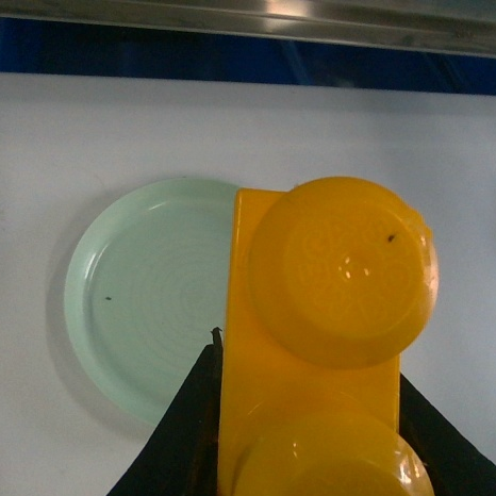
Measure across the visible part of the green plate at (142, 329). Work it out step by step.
Real size ≈ 16.0 cm
Endpoints: (134, 414), (156, 183)
Apparent size = sqrt((156 - 134)^2 + (414 - 183)^2) = 232 px
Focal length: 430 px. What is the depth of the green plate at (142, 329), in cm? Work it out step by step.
Distance = focal length * real size / apparent size = 430 * 16.0 / 232 = 29.7 cm
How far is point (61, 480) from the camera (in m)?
0.24
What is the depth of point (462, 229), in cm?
39.9
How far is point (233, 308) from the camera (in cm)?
7.3
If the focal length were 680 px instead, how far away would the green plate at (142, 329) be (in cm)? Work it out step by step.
Distance = focal length * real size / apparent size = 680 * 16.0 / 232 = 46.9 cm
